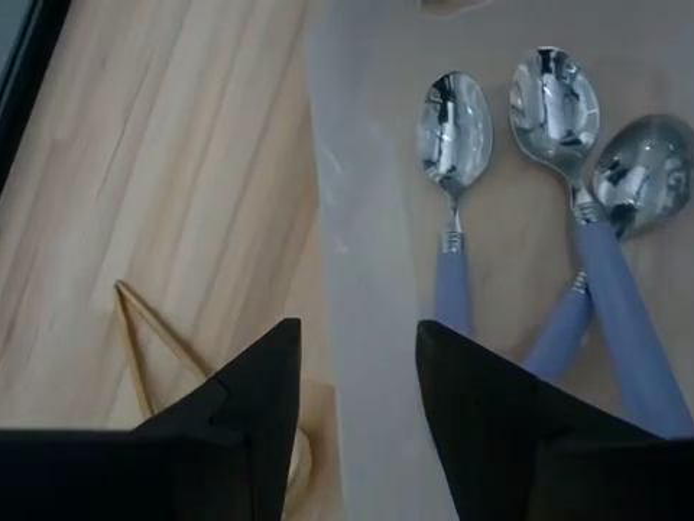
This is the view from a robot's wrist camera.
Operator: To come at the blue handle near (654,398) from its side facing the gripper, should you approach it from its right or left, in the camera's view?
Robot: left
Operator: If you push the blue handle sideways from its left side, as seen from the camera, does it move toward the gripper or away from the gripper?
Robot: away from the gripper
